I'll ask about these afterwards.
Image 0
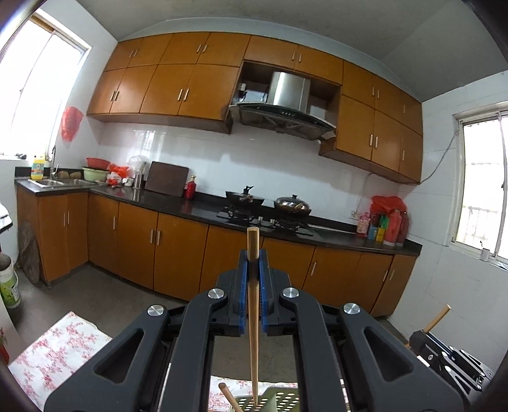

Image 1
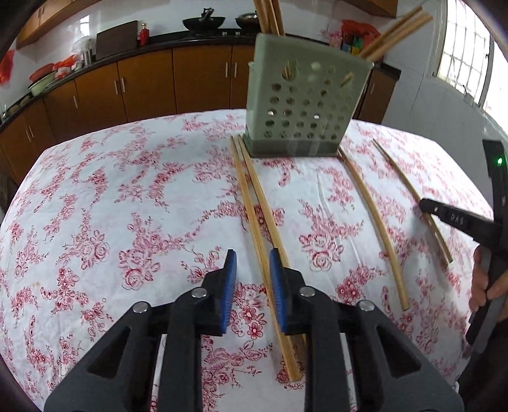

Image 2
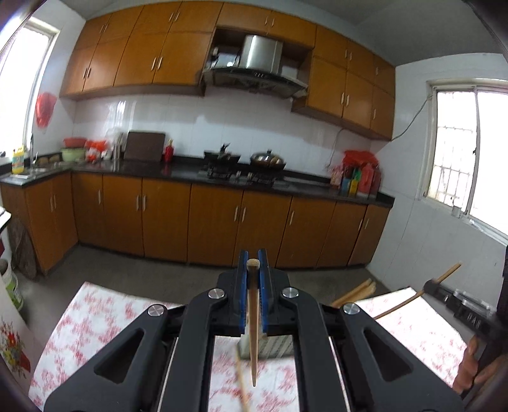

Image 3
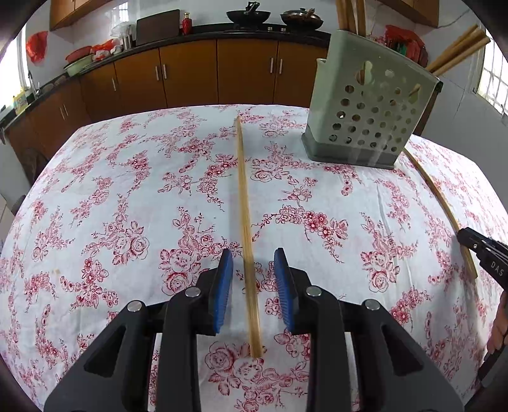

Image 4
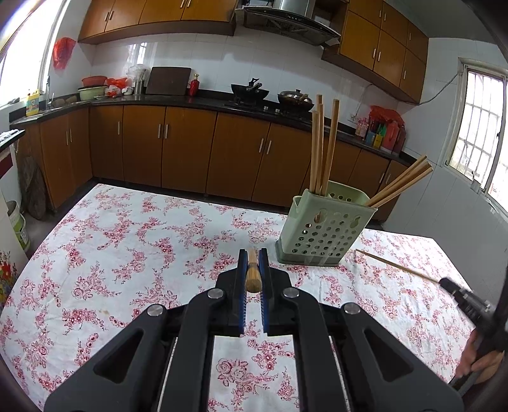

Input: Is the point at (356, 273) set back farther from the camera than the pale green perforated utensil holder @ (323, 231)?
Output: yep
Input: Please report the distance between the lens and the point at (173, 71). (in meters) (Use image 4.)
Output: about 1.38 m
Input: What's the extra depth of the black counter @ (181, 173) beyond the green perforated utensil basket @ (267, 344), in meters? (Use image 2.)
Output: about 1.10 m
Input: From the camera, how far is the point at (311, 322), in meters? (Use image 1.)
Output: about 0.06 m
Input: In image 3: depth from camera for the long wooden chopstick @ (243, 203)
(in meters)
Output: about 0.16 m
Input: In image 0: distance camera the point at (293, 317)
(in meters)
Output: about 0.07 m
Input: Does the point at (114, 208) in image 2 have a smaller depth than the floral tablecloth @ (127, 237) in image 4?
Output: nope
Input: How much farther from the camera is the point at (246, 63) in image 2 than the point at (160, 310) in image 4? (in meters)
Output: 1.25 m
